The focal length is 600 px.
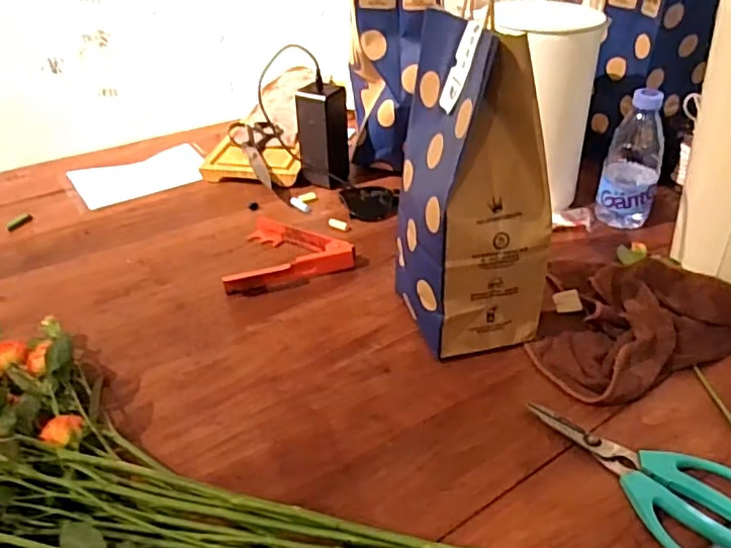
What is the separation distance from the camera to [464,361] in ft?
1.77

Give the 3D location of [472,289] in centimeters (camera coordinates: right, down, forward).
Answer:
(9.1, 1.3, 50.2)

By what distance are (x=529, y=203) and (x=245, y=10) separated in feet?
3.78

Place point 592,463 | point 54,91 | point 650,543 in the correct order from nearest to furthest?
point 650,543 < point 592,463 < point 54,91

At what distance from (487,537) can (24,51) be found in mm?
1307

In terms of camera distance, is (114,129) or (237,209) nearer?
(237,209)

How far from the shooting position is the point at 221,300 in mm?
626

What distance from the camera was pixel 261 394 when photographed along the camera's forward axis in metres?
0.51

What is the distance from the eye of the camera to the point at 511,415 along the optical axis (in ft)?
1.59

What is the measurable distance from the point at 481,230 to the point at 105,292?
15.67 inches

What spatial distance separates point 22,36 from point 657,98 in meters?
1.20

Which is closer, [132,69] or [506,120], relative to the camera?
[506,120]

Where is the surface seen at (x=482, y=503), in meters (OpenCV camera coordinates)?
(0.084, 0.163, 0.423)

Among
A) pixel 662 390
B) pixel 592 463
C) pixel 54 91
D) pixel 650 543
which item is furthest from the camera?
pixel 54 91

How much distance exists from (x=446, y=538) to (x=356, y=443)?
0.10 meters

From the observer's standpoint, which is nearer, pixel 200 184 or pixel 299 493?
pixel 299 493

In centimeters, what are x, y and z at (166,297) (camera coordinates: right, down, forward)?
(-20.4, 2.4, 62.8)

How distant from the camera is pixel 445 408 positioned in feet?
1.62

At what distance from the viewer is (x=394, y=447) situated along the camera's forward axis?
1.509 ft

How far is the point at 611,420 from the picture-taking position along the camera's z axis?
480 millimetres

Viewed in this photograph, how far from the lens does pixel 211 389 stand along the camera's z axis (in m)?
0.52

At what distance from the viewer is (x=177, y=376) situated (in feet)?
1.76

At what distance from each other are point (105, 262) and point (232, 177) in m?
0.22
